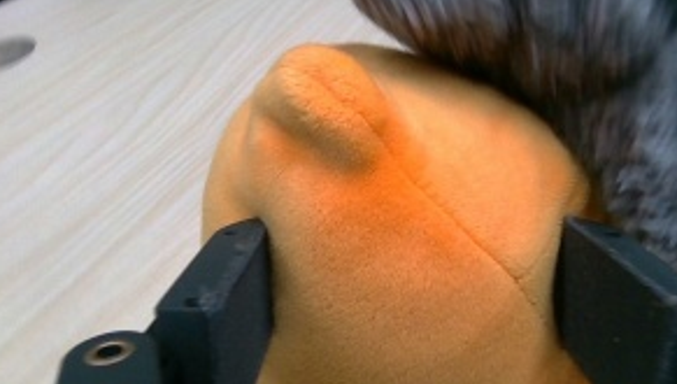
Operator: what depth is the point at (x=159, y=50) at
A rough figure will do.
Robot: 15 inches
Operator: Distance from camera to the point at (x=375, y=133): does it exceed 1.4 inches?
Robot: yes
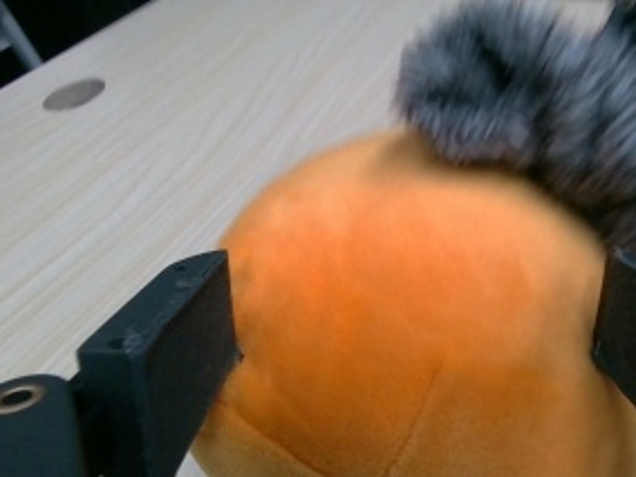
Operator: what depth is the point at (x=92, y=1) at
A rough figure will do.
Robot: 70 inches
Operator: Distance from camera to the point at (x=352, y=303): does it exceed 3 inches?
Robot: yes
